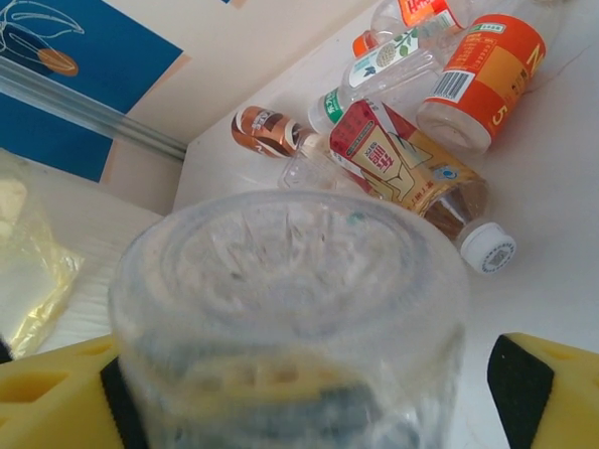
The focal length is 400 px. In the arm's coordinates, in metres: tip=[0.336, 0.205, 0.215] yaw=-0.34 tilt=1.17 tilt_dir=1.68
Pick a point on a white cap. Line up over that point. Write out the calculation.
White cap: pixel (488, 249)
Going straight down, the gripper lands at: (585, 398)
Gap right in the image ≈ -0.018 m
Gap up in the image ≈ 0.081 m
Image right, in the arm's axes = (cos(yaw), sin(yaw)) = (cos(-0.34), sin(-0.34)) = (0.943, -0.333)
Image up, in the arm's axes = (-sin(yaw), cos(yaw)) = (0.333, 0.943)
Move = gap right × image right + gap up × image up = -0.018 × (0.943, -0.333) + 0.081 × (0.333, 0.943) = (0.010, 0.082) m
Target = tip + move = (0.336, 0.205) + (0.010, 0.082) = (0.346, 0.287) m
Distance to move = √(0.010² + 0.082²) = 0.083 m
Lined up before the move (within 0.02 m)? 0.083 ≥ 0.02, so no
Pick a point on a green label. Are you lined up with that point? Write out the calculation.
Green label: pixel (329, 99)
Going straight down, the gripper lands at: (585, 398)
Gap right in the image ≈ -0.143 m
Gap up in the image ≈ 0.286 m
Image right, in the arm's axes = (cos(yaw), sin(yaw)) = (cos(-0.34), sin(-0.34)) = (0.943, -0.333)
Image up, in the arm's axes = (-sin(yaw), cos(yaw)) = (0.333, 0.943)
Move = gap right × image right + gap up × image up = -0.143 × (0.943, -0.333) + 0.286 × (0.333, 0.943) = (-0.040, 0.317) m
Target = tip + move = (0.336, 0.205) + (-0.040, 0.317) = (0.296, 0.522) m
Distance to move = √((-0.040)² + 0.317²) = 0.320 m
Lined up (within 0.02 m)? 0.320 ≥ 0.02, so no
